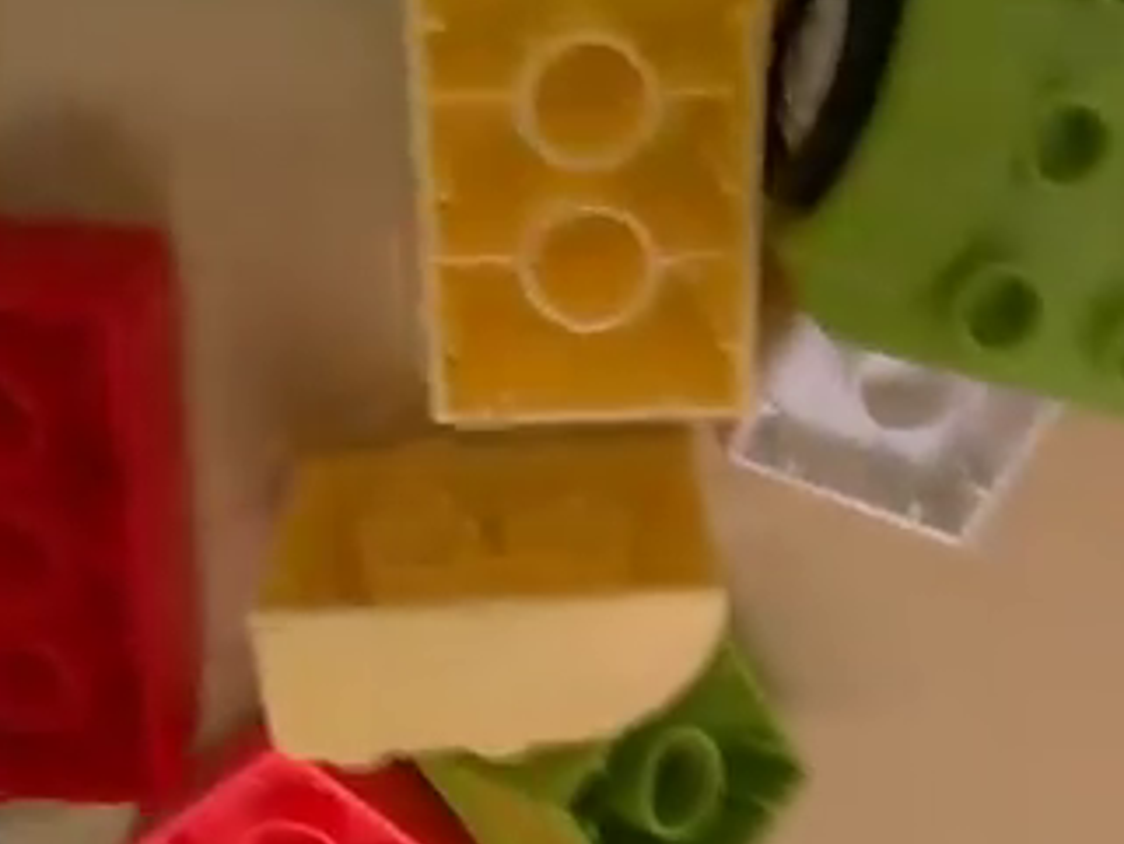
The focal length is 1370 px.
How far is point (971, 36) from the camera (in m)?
0.118
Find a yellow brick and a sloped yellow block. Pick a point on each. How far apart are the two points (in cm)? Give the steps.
Yellow brick: at (590, 288), depth: about 13.6 cm
Sloped yellow block: at (495, 604), depth: about 14.2 cm
Gap in the image plane: about 3.4 cm
Depth gap = 14.2 - 13.6 = 0.6 cm
Distance = sqrt(gap in the image plane^2 + depth gap^2) = sqrt(3.4^2 + 0.6^2) = 3.5 cm
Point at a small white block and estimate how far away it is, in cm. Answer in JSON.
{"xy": [891, 429], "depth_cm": 15.7}
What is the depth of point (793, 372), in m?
0.156
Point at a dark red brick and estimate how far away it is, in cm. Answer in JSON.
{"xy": [1, 509], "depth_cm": 14.4}
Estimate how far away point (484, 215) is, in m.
0.133
